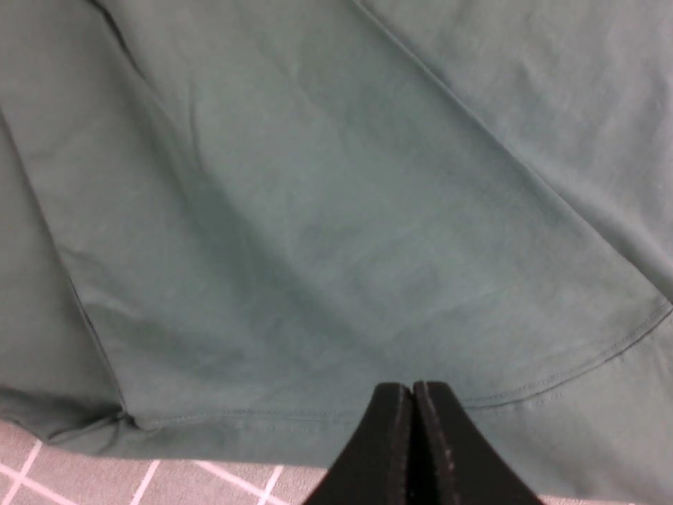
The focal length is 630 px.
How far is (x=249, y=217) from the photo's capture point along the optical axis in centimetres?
28.2

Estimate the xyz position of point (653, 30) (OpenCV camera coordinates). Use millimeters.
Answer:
(146, -102, 284)

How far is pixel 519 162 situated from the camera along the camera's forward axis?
27.8 cm

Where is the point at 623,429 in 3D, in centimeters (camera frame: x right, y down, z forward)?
(12.4, 7.7, 26.5)

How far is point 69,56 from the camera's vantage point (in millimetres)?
293

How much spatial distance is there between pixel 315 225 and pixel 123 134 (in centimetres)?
9.2

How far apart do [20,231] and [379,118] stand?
6.40 inches

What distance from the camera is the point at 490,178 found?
0.281 metres

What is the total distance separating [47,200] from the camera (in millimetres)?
287

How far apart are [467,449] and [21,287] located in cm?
25.0

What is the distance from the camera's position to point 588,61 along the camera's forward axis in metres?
0.284

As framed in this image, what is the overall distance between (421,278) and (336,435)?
0.077 m

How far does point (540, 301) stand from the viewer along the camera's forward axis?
0.902 ft

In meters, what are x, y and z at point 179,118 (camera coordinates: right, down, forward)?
(-0.068, -0.058, 0.286)

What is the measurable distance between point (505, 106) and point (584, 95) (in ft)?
0.121

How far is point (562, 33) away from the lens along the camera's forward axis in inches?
11.26

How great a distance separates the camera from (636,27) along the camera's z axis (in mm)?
285

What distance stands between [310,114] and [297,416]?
13.2 centimetres
